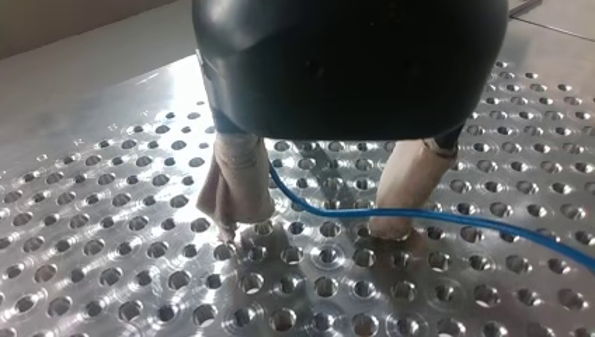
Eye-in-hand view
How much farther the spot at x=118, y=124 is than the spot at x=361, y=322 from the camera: 4.1 inches.
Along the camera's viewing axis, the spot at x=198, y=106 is 10.3 inches out.
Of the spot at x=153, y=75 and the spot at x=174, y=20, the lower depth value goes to the spot at x=153, y=75.
